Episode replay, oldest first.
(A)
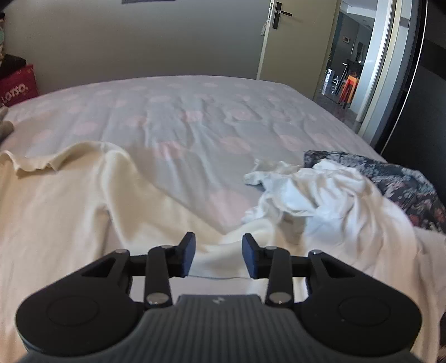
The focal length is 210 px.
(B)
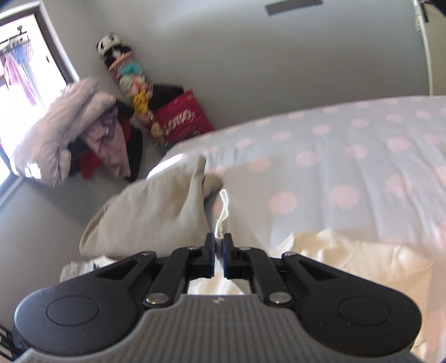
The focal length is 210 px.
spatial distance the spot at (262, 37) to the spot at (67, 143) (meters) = 1.535
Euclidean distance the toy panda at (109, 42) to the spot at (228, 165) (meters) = 1.723
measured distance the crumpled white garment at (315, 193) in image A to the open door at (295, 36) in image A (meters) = 1.869
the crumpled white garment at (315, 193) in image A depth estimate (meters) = 0.233
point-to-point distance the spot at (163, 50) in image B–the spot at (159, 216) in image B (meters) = 1.613
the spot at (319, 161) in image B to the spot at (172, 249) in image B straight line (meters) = 0.458
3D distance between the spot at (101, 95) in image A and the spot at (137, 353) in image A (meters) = 0.864
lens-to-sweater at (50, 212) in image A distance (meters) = 0.269
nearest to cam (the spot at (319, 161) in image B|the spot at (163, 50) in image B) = spot at (319, 161) in image B
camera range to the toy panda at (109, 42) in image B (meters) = 1.337
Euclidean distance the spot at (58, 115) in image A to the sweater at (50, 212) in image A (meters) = 0.458
